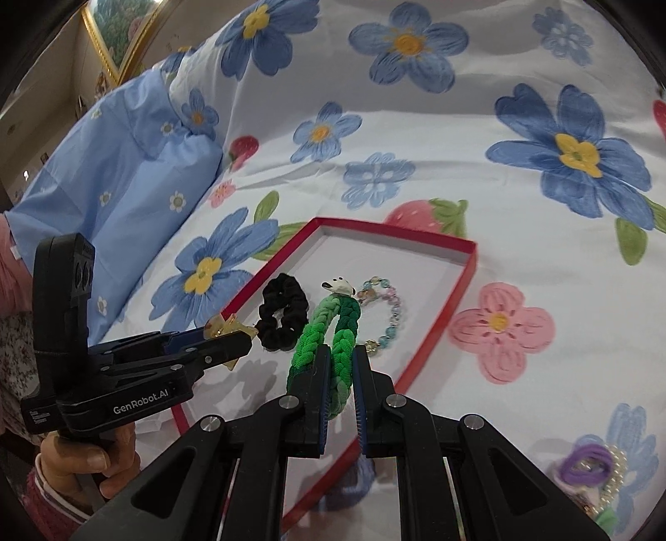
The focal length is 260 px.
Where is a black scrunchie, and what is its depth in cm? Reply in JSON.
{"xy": [283, 316], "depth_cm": 23.8}
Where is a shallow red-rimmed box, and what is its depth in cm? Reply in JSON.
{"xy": [454, 300], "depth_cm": 17.6}
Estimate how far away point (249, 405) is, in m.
0.20
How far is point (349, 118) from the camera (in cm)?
37.4
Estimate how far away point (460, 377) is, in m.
0.15
